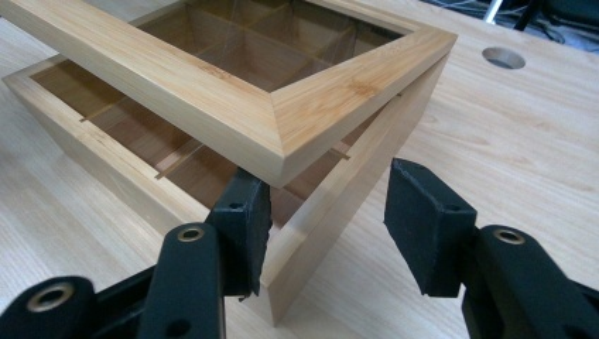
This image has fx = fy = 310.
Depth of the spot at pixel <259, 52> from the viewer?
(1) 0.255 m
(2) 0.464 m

1

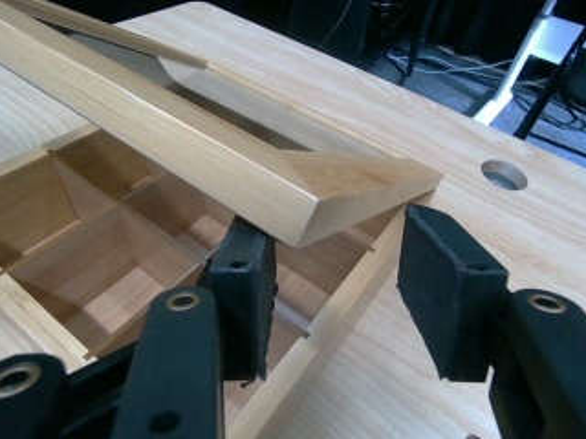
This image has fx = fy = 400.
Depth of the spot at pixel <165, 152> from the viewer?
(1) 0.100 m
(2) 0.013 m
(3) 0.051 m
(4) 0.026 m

1

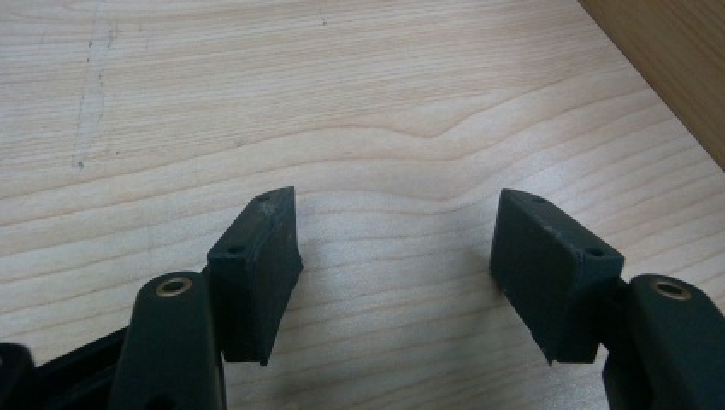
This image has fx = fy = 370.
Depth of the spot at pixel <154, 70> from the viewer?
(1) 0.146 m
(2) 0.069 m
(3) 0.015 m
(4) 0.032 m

1

